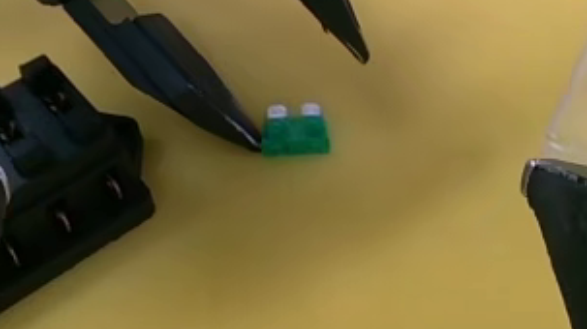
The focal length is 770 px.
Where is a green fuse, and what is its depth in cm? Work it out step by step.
Position in the image: (301, 134)
Opposite edges: (265, 131), (327, 128)
Size in pixels = sqrt((327 - 265)**2 + (131 - 128)**2) = 62 px
True size ~ 1.7 cm
Distance from the camera = focal length * true size / size in pixels = 770 * 1.7 / 62 = 21.1 cm
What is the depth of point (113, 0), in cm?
21.9
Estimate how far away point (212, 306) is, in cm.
18.3
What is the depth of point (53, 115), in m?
0.192
